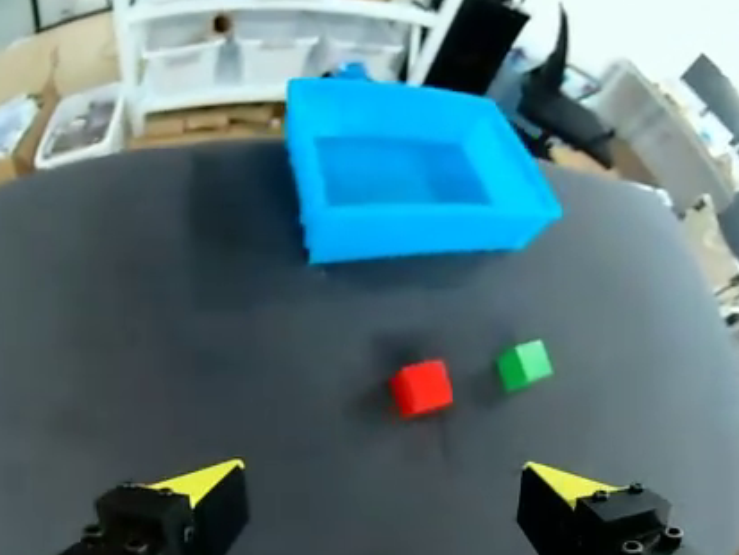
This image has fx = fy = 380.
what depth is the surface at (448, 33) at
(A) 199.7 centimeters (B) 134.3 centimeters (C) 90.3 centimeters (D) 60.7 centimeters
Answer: B
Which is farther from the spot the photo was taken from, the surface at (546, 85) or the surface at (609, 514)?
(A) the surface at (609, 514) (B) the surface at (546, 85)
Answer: B
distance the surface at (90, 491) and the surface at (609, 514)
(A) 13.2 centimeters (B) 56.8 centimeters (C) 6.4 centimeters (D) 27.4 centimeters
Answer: D
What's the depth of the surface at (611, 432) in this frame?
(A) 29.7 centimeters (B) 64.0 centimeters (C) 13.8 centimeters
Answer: A
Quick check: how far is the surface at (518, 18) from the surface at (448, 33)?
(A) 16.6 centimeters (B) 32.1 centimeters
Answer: B
